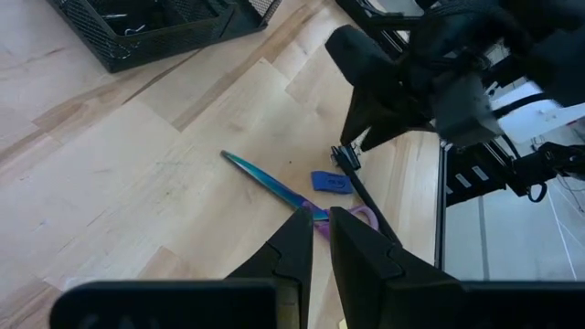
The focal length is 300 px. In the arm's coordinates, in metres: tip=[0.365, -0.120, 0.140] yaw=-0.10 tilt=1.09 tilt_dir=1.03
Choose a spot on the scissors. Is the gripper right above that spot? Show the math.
Scissors: at (281, 187)
Where the gripper would land: (184, 281)
Gap right in the picture ≈ 0.068 m
Gap up in the picture ≈ 0.090 m
Picture right, in the arm's axes = (cos(yaw), sin(yaw)) = (cos(-0.10), sin(-0.10)) = (0.995, -0.100)
Picture up, in the arm's axes = (-sin(yaw), cos(yaw)) = (0.100, 0.995)
Move = gap right × picture right + gap up × picture up = 0.068 × (0.995, -0.100) + 0.090 × (0.100, 0.995) = (0.077, 0.083) m
Goal = tip + move = (0.365, -0.120) + (0.077, 0.083) = (0.442, -0.037) m
Distance to move = √(0.077² + 0.083²) = 0.113 m
Lined up (within 0.02 m)? 0.113 ≥ 0.02, so no
